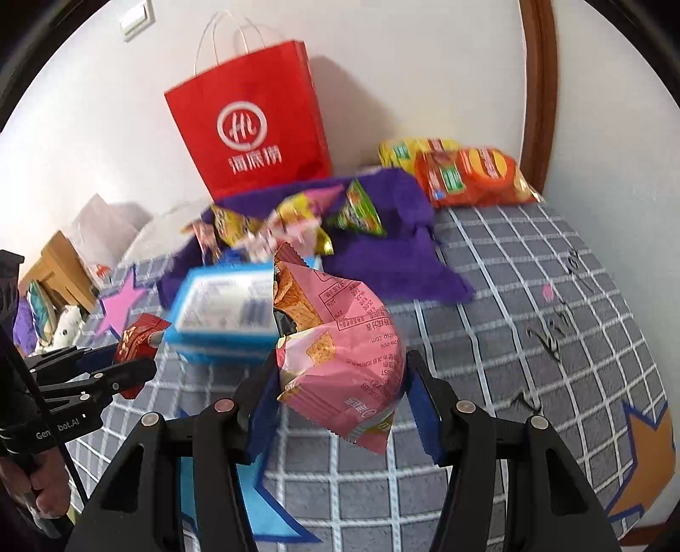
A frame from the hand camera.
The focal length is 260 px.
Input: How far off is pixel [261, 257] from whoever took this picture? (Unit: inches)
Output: Maybe 12.1 inches.
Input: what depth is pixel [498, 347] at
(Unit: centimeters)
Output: 20.4 centimeters, roughly.
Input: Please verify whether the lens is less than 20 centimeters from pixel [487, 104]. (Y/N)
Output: N.
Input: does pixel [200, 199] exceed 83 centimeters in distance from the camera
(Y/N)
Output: N.
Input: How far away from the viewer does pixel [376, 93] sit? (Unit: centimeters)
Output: About 39.3 centimeters from the camera.
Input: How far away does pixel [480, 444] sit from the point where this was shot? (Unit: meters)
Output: 0.055 meters or so.
